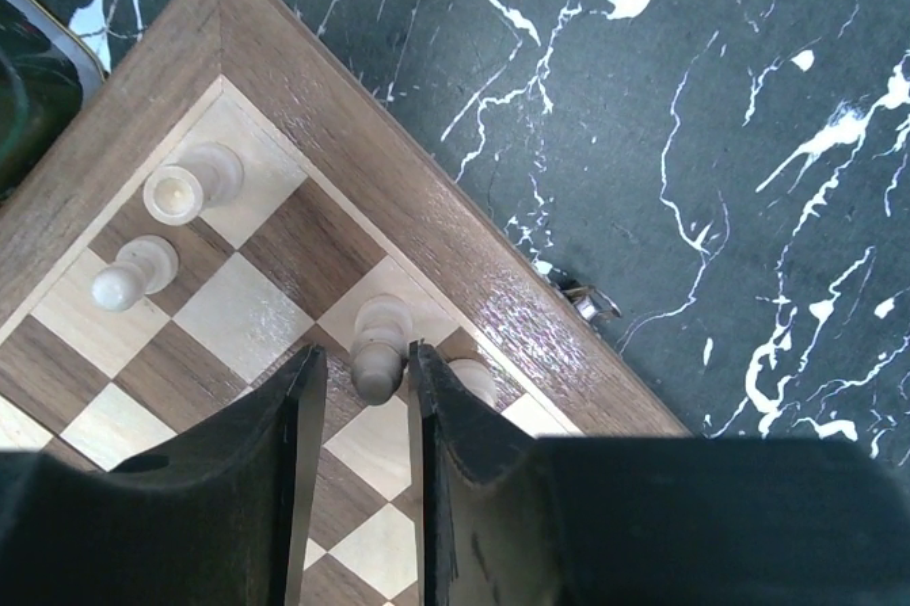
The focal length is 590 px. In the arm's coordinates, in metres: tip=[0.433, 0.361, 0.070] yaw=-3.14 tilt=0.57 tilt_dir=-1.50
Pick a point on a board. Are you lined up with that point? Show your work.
Board: pixel (75, 381)
Spot straight below the gripper: (363, 356)
Gap right in the image ≈ -0.091 m
Gap up in the image ≈ -0.021 m
Image right, in the arm's axes = (cos(yaw), sin(yaw)) = (cos(-3.14), sin(-3.14)) = (-1.000, -0.002)
Image up, in the arm's axes = (-sin(yaw), cos(yaw)) = (0.002, -1.000)
Move = gap right × image right + gap up × image up = -0.091 × (-1.000, -0.002) + (-0.021) × (0.002, -1.000) = (0.091, 0.021) m
Target = tip + move = (0.433, 0.361) + (0.091, 0.021) = (0.524, 0.382) m
Length of the move = √(0.091² + 0.021²) = 0.093 m
Lined up (within 0.02 m)? 0.093 ≥ 0.02, so no
